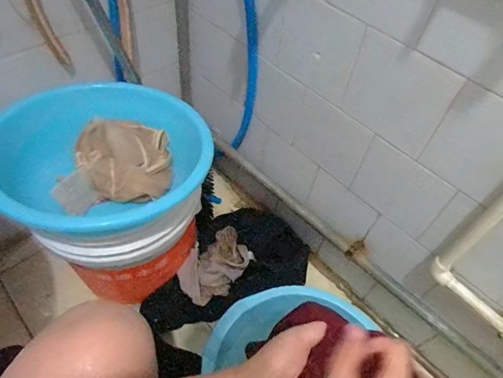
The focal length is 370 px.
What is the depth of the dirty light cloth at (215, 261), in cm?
84.9
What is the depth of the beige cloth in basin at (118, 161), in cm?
65.6
